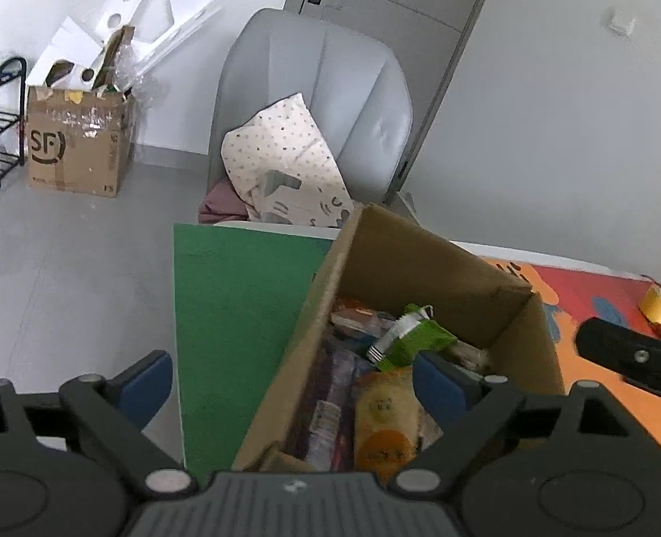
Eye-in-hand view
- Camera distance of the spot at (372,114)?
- 97.9 cm
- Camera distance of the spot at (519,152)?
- 148.5 cm
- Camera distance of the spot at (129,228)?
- 141.9 cm
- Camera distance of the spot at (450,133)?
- 187.4 cm
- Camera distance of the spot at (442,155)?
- 192.3 cm
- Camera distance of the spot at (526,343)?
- 28.0 cm
